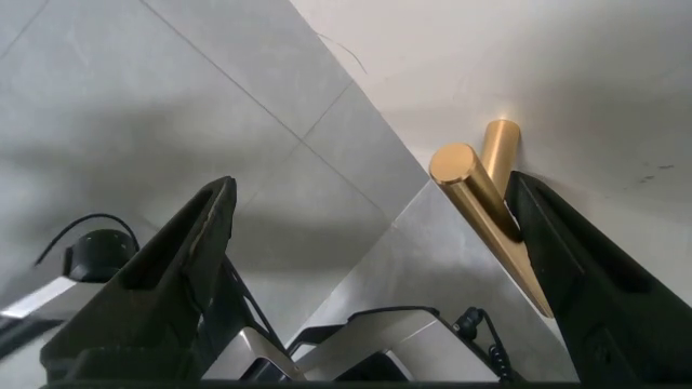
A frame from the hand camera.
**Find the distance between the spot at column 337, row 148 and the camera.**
73.6 centimeters.

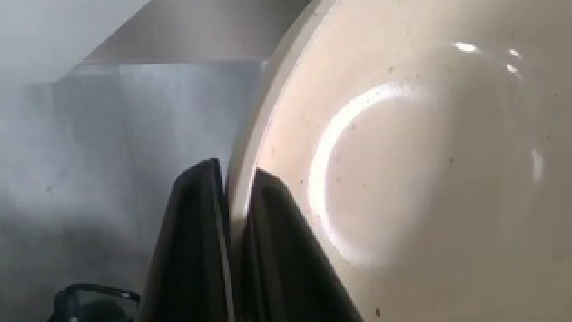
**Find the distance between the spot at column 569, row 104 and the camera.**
17.5 centimeters.

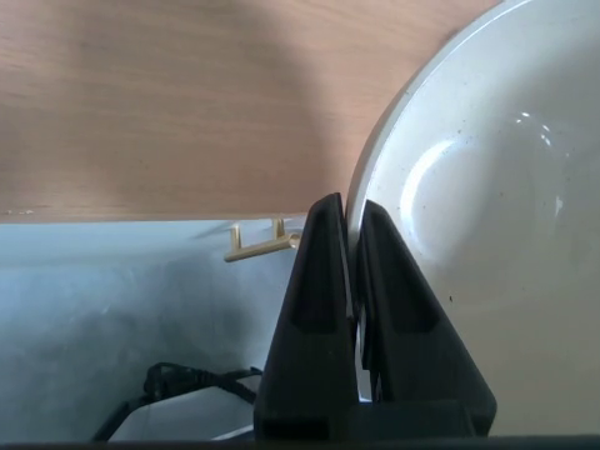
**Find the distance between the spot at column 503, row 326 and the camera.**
15.9 centimeters.

